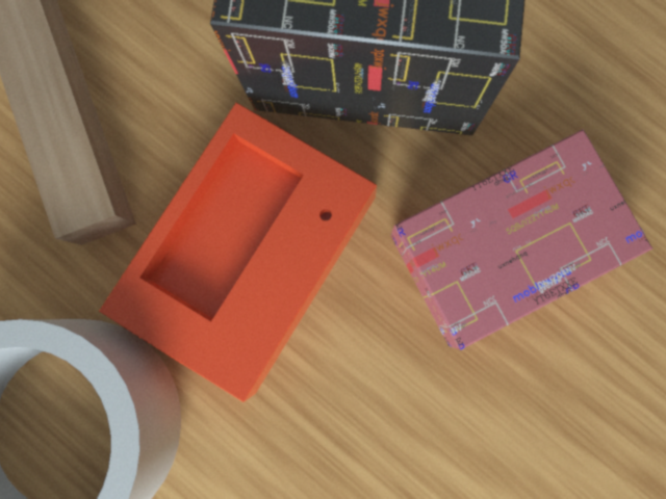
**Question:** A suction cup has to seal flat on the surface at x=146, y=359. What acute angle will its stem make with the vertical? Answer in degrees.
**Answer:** 90°.

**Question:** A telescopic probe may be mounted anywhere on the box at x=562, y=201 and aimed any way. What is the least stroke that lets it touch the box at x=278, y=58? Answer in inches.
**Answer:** 1.0 inches.

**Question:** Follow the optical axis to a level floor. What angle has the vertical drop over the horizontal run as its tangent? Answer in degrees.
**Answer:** 82°.

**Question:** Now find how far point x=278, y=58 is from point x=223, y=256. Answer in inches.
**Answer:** 3.5 inches.

